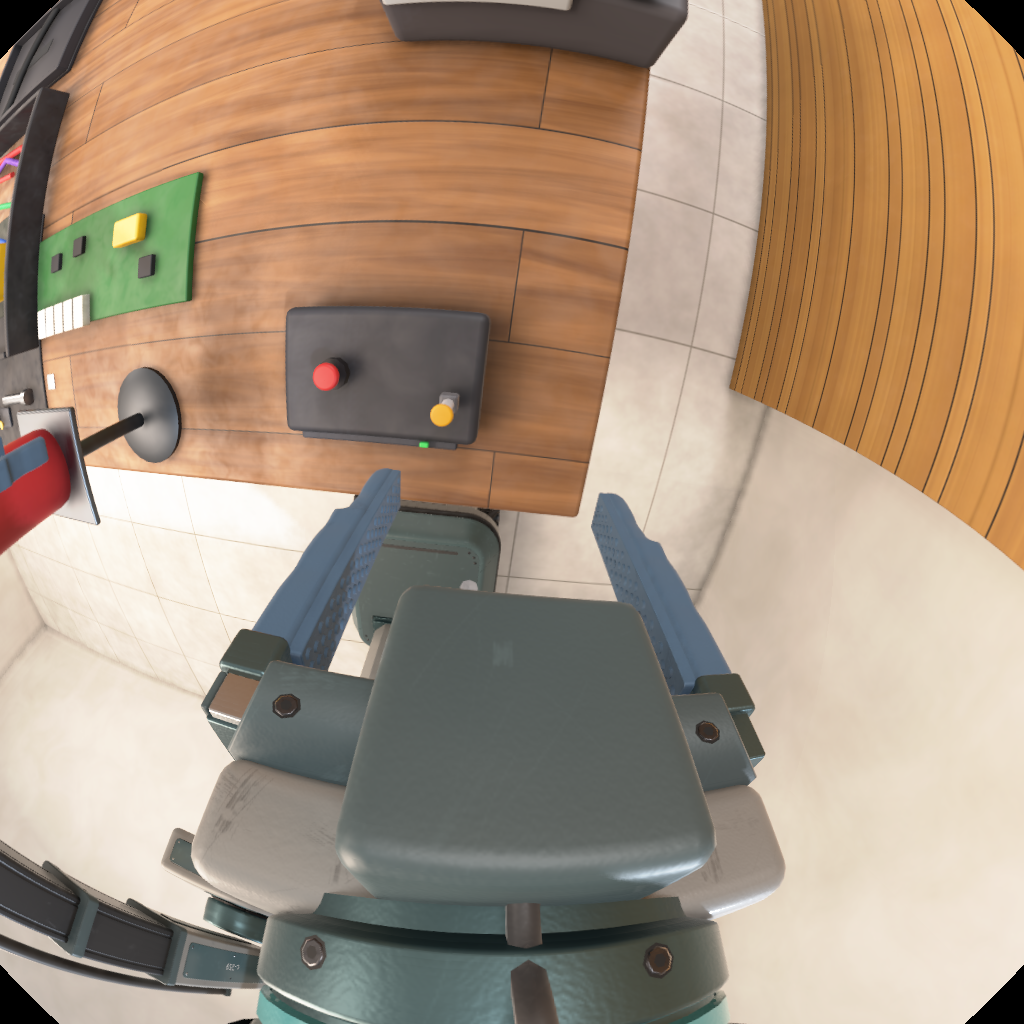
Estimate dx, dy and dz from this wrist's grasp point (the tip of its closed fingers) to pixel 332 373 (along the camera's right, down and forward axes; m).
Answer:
(-0.167, -0.128, 0.187)

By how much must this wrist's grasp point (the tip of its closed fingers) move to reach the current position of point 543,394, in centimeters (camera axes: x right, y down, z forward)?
(4.1, -12.9, 28.7)

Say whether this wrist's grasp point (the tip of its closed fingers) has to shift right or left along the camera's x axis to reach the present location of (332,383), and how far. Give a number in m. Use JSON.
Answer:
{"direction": "left", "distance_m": 0.169}

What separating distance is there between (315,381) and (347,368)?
0.121ft

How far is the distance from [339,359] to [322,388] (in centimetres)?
3.6

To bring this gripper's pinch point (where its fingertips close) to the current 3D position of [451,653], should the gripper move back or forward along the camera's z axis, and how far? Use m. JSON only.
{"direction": "back", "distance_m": 0.128}

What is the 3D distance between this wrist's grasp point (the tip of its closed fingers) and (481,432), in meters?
0.32

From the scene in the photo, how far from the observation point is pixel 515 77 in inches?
10.76

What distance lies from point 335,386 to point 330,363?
0.03m

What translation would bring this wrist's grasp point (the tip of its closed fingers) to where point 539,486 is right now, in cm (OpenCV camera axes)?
(4.0, -2.6, 34.0)

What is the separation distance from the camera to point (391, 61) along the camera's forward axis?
25.1 cm

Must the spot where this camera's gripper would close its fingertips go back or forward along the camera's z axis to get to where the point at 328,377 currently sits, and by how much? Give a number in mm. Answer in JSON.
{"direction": "forward", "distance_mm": 189}

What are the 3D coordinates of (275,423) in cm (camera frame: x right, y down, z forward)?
(-30.2, -11.3, 45.9)

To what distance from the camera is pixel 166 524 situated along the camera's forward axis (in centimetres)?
136.7

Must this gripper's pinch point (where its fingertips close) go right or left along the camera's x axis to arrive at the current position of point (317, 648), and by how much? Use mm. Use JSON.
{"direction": "left", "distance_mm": 37}

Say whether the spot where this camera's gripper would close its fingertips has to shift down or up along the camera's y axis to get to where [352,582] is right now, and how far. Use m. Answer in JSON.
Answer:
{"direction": "down", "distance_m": 0.025}

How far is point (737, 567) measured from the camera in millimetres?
1324

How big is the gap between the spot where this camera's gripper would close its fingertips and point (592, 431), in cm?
33.7

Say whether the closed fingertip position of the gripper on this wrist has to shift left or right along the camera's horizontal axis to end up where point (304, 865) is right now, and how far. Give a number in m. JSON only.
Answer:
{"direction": "left", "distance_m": 0.018}

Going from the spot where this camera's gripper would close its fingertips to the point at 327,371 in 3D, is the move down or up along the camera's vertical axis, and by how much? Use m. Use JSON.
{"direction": "up", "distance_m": 0.130}
